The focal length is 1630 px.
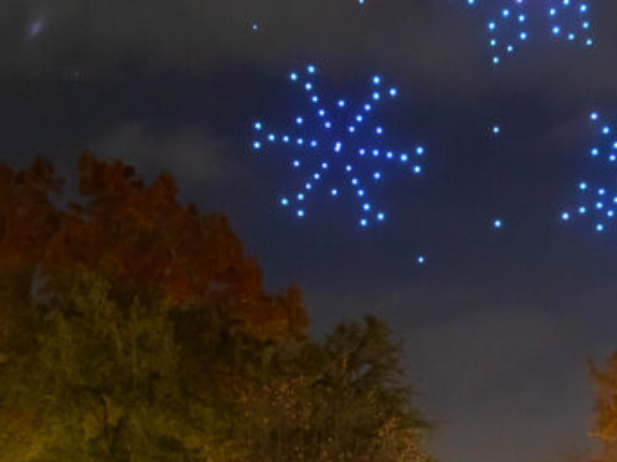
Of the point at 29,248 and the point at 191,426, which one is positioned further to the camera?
the point at 29,248

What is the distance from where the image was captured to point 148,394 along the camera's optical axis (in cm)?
3408

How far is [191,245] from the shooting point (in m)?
47.6

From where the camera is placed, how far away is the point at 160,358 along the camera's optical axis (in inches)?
1340

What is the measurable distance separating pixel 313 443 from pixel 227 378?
11.6 feet

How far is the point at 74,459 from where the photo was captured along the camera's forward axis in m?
33.3

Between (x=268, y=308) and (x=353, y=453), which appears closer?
(x=353, y=453)

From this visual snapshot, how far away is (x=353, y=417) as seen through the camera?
33471 millimetres

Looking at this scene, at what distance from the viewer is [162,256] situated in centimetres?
4660

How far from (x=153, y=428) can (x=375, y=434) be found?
4524 mm

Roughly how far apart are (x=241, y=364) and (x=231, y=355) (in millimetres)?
345

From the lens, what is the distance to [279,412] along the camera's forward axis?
1299 inches

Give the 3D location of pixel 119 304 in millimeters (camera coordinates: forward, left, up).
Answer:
(35151, 3954, -1572)

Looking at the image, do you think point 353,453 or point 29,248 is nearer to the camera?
point 353,453

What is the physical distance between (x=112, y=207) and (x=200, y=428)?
14272mm

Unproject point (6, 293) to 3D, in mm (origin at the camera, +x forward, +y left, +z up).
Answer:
(37683, 6729, -1434)

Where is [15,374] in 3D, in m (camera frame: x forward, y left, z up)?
(34.15, 5.94, -2.95)

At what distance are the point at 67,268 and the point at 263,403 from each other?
334 inches

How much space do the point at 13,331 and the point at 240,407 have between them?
504 cm

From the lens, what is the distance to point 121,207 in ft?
153

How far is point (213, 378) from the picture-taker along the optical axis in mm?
35668
